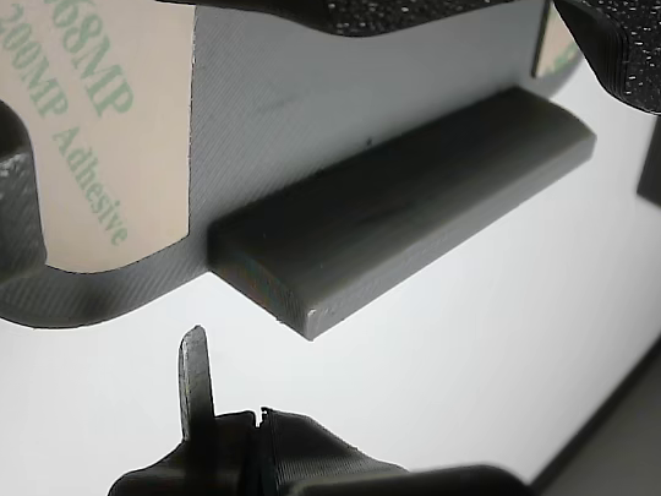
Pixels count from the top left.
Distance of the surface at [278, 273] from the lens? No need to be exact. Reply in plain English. The surface at [278, 273] appears at a camera distance of 12 centimetres.
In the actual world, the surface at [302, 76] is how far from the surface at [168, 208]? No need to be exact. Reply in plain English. As the crow flies, the surface at [302, 76] to the surface at [168, 208] is 3 centimetres.
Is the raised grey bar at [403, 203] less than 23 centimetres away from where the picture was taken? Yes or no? yes
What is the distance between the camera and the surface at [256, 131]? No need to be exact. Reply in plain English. The surface at [256, 131] appears at a camera distance of 12 centimetres.
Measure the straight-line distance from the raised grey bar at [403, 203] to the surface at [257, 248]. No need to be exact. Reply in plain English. The 3D distance between the raised grey bar at [403, 203] and the surface at [257, 248] comes to 3 centimetres.
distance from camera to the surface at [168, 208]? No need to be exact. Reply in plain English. Measured from the camera, the surface at [168, 208] is 11 centimetres away.
